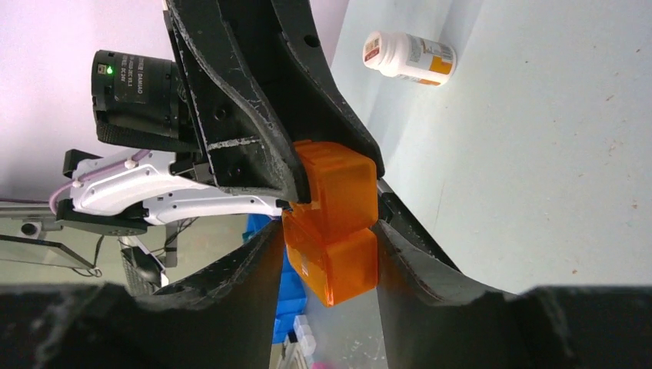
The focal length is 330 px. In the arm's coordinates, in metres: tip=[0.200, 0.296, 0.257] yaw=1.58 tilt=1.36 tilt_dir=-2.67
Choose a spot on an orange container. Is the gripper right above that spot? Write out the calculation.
Orange container: at (331, 242)
Where the gripper would land: (611, 232)
Error right in the image ~ 0.031 m, ignoring height (the point only appears left of the landing spot because of the viewpoint)
Error up in the image ~ -0.009 m
Image right, in the arm's axes = (cos(yaw), sin(yaw)) = (cos(1.58), sin(1.58)) = (-0.009, 1.000)
Image up, in the arm's axes = (-sin(yaw), cos(yaw)) = (-1.000, -0.009)
Move = error right * image right + error up * image up = 0.031 * (-0.009, 1.000) + (-0.009) * (-1.000, -0.009) = (0.009, 0.031) m
New position = tip + move = (0.200, 0.296) + (0.009, 0.031) = (0.209, 0.327) m
Distance to move = sqrt(0.009**2 + 0.031**2) = 0.032 m
Lined up (within 0.02 m)? 0.032 >= 0.02, so no
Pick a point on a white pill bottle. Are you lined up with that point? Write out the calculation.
White pill bottle: at (410, 58)
Where the gripper would land: (611, 232)
Error right in the image ~ -0.127 m
Error up in the image ~ 0.196 m
Image right, in the arm's axes = (cos(yaw), sin(yaw)) = (cos(1.58), sin(1.58)) = (-0.009, 1.000)
Image up, in the arm's axes = (-sin(yaw), cos(yaw)) = (-1.000, -0.009)
Move = error right * image right + error up * image up = -0.127 * (-0.009, 1.000) + 0.196 * (-1.000, -0.009) = (-0.195, -0.129) m
New position = tip + move = (0.200, 0.296) + (-0.195, -0.129) = (0.005, 0.167) m
Distance to move = sqrt((-0.195)**2 + (-0.129)**2) = 0.234 m
Lined up (within 0.02 m)? 0.234 >= 0.02, so no
